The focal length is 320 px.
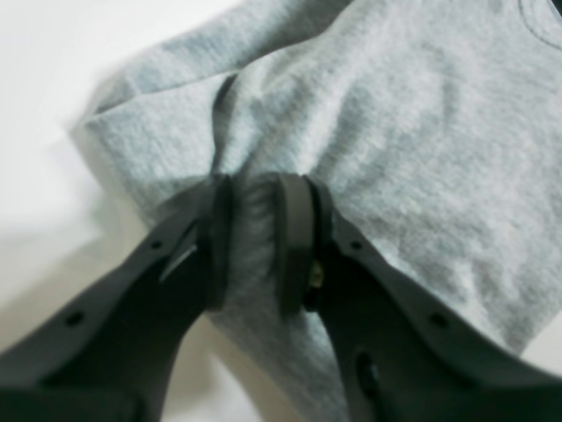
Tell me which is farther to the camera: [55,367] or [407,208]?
[407,208]

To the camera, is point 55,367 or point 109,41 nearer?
point 55,367

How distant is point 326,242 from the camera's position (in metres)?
0.088

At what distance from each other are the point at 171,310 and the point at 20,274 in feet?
0.236

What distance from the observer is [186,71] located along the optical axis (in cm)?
12.0

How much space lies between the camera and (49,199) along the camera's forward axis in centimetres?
11.2

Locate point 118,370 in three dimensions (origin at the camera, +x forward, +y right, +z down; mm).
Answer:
(59, -31, 31)

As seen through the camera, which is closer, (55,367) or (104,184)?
(55,367)

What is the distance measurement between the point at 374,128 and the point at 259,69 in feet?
0.165

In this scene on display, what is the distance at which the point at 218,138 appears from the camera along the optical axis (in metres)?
0.115

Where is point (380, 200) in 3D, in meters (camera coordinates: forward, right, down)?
(0.123, 0.037, -0.004)

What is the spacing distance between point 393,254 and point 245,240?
5.6 centimetres

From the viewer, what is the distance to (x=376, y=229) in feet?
0.399

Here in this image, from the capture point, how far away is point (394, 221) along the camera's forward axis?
0.401ft

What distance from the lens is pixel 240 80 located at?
117 mm

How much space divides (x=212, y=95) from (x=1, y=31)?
0.082 m

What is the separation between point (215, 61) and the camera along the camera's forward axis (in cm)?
12.5

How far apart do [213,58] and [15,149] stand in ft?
0.267

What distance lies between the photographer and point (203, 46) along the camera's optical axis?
124 millimetres

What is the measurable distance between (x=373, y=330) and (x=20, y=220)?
0.403ft

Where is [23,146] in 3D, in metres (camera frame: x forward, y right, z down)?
(0.110, -0.095, -0.024)
